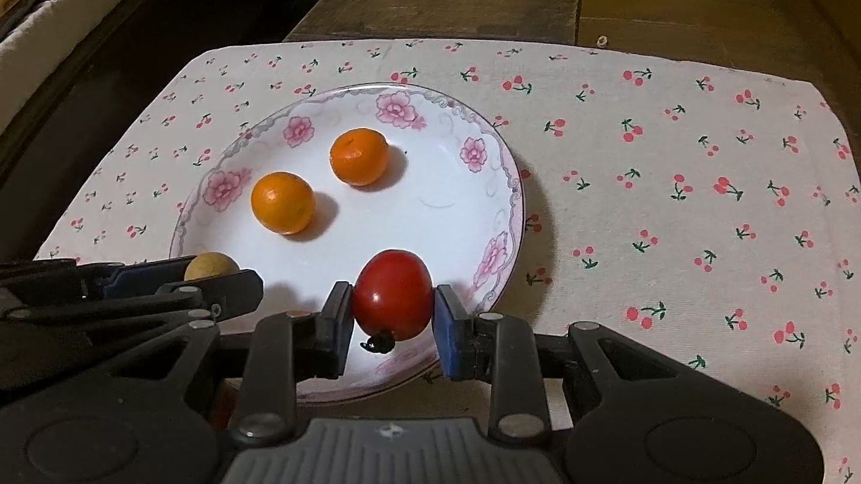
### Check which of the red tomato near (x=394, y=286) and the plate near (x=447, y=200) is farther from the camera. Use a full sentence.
Seen from the camera, of the red tomato near (x=394, y=286) and the plate near (x=447, y=200) the further one is the plate.

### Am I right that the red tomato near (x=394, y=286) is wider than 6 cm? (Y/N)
N.

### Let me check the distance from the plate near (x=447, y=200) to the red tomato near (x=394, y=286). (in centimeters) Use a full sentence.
Between the plate near (x=447, y=200) and the red tomato near (x=394, y=286), the distance is 10.2 cm.

